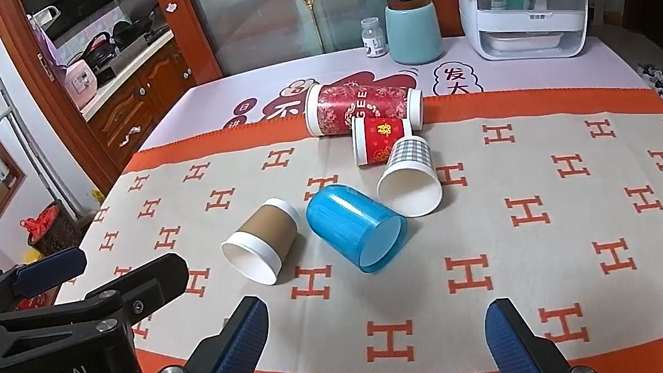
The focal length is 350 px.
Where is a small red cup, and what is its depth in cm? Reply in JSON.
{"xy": [375, 136], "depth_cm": 46.4}
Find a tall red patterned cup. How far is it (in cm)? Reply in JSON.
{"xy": [330, 110], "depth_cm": 51.5}
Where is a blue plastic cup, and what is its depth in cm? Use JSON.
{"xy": [365, 231], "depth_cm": 35.7}
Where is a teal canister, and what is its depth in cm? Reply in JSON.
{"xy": [413, 32], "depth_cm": 64.1}
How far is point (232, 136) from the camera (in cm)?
65.3
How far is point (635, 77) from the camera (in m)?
0.56
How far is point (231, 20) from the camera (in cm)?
79.8
